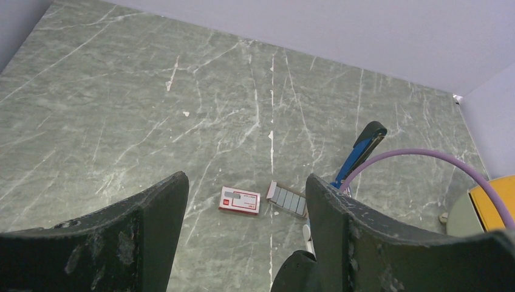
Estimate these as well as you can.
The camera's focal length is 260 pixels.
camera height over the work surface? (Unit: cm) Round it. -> 45 cm
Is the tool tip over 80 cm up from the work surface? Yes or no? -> no
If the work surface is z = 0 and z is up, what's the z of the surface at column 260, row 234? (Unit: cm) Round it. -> 0 cm
